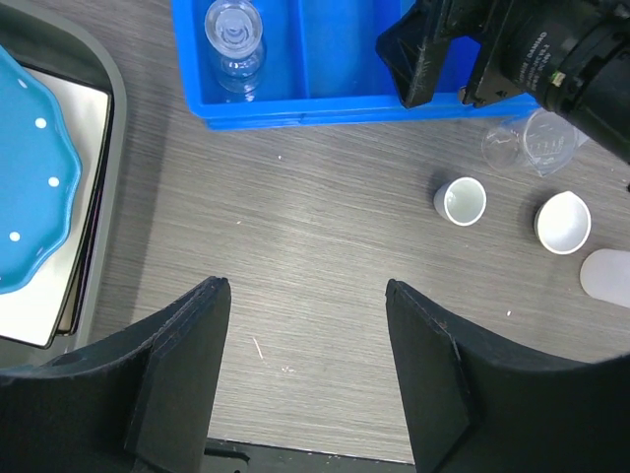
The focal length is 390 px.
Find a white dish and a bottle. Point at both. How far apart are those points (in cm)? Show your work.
White dish: pixel (563, 221), depth ≈ 41.9 cm
Bottle: pixel (604, 275), depth ≈ 41.2 cm
Difference across the image ≈ 7.1 cm
Depth difference = 41.9 - 41.2 = 0.7 cm
Total distance = √(difference across the image² + depth difference²) = √(7.1² + 0.7²) = 7.1 cm
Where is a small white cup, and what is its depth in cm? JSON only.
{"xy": [460, 199], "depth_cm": 38.6}
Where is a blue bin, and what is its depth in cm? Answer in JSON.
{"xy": [327, 78], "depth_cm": 36.6}
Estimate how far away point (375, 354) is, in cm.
40.7
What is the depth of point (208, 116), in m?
0.274
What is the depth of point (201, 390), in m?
0.110
